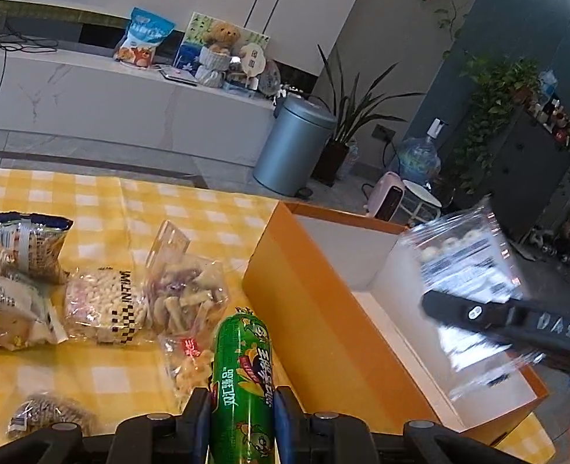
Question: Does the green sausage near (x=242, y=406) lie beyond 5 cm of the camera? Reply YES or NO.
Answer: YES

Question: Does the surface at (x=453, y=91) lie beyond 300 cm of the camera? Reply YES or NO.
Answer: NO

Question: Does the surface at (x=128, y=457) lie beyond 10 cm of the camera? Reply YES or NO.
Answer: NO

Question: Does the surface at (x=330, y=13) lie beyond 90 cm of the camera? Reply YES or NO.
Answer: YES

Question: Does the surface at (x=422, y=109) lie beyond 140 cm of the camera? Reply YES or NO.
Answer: YES

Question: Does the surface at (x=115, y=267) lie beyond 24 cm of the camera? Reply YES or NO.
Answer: YES

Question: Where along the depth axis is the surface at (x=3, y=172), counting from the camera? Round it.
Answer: Approximately 48 cm.

